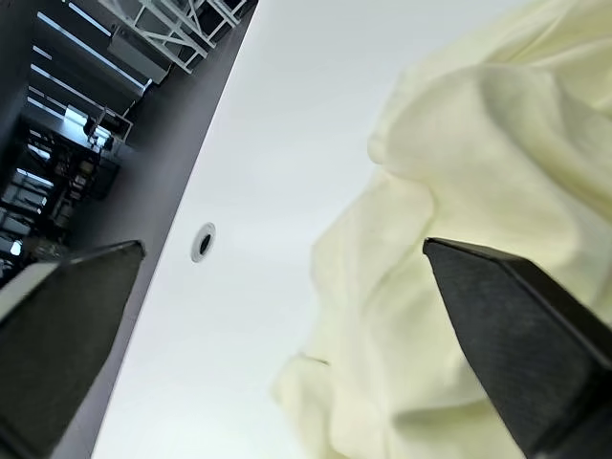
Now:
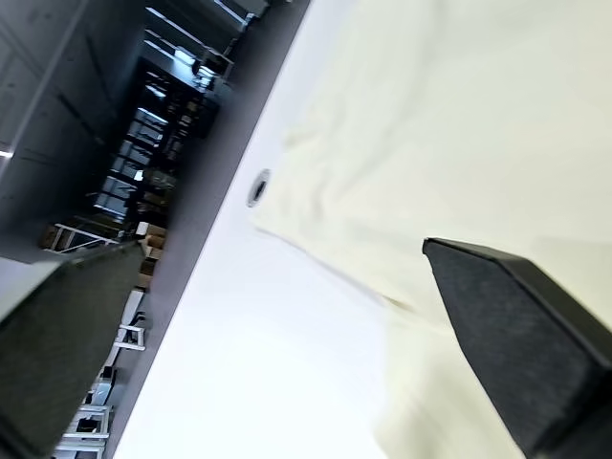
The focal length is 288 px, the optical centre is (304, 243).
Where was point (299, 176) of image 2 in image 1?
[250, 227]
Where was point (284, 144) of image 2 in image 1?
[225, 200]
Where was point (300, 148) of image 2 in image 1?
[245, 202]
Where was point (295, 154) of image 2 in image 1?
[241, 207]
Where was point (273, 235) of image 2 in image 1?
[230, 286]
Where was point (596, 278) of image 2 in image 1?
hidden
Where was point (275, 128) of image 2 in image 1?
[212, 185]
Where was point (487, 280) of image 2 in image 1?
on the gripper
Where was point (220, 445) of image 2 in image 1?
out of view
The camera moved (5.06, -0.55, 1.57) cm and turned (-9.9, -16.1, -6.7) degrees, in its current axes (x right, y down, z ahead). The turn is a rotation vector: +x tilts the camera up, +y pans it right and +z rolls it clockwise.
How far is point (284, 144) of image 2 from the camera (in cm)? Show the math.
Match in image 1: (225, 200)
Lens distortion: small
Corrected for the turn = (225, 200) rotated by (9.9, 16.1, 6.7) degrees = (315, 145)
Shift in x = 315 - 284 = 31 px
Pixels from centre = 315 - 304 = 11 px
Depth = (focal length * move right - pixels from centre * move ahead) / shift = (288 * 5.06 - 11 * 1.57) / 31 = (1457.28 - 17.27) / 31 = 1440.01 / 31 = 46.5 cm
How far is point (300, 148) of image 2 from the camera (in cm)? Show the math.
Match in image 1: (245, 202)
Lens distortion: small
Corrected for the turn = (245, 202) rotated by (9.9, 16.1, 6.7) degrees = (334, 148)
Shift in x = 334 - 300 = 34 px
Pixels from centre = 334 - 304 = 30 px
Depth = (focal length * move right - pixels from centre * move ahead) / shift = (288 * 5.06 - 30 * 1.57) / 34 = (1457.28 - 47.1) / 34 = 1410.18 / 34 = 41.5 cm
